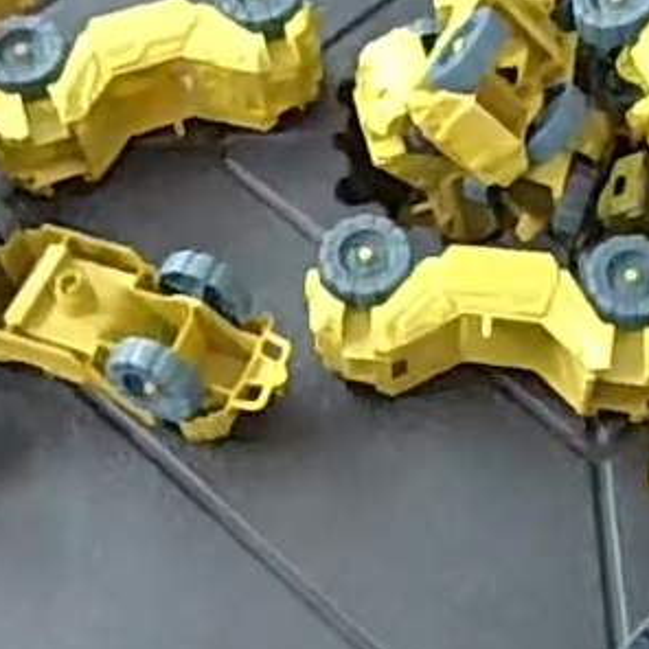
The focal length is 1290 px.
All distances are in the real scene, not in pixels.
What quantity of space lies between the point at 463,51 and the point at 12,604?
0.942 ft

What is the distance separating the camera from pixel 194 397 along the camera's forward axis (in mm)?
520

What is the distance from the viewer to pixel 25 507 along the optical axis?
0.55 m

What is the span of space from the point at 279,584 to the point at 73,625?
8.3 centimetres

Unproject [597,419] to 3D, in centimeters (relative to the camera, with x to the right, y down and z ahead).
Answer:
(12.0, 4.2, 55.6)

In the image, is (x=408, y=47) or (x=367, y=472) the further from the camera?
(x=408, y=47)

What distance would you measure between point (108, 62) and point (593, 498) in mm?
294

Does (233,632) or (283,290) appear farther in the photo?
(283,290)

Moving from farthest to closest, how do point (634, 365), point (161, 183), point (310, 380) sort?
point (161, 183) > point (310, 380) > point (634, 365)

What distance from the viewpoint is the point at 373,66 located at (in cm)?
62.5

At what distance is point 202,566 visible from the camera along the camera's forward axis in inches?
21.06

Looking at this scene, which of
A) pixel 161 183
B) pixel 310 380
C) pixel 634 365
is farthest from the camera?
pixel 161 183

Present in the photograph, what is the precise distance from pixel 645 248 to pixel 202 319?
0.19 meters

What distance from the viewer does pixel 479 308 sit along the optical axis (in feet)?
1.74

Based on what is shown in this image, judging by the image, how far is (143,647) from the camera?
0.52m

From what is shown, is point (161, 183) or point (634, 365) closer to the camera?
point (634, 365)

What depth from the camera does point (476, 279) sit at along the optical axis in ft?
1.74

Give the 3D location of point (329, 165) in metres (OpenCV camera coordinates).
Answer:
(0.004, -0.078, 0.645)

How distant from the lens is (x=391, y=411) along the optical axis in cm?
56.3

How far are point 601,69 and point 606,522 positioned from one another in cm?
21.5

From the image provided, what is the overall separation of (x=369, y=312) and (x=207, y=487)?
0.10 metres

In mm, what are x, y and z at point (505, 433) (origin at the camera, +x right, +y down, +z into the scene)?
(79, 47, 556)

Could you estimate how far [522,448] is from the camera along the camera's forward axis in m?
0.55
